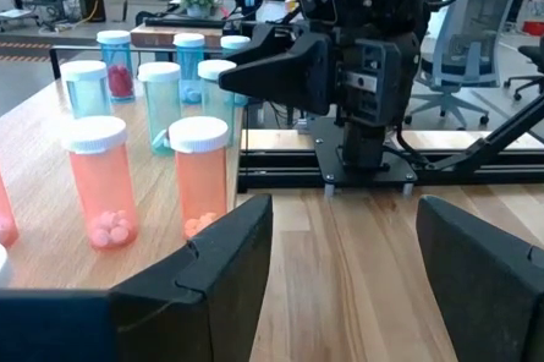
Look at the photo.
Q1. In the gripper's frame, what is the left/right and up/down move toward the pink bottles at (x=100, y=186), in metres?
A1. 0.109 metres left, 0.024 metres down

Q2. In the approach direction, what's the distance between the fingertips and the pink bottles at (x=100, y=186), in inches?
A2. ~2.6 inches

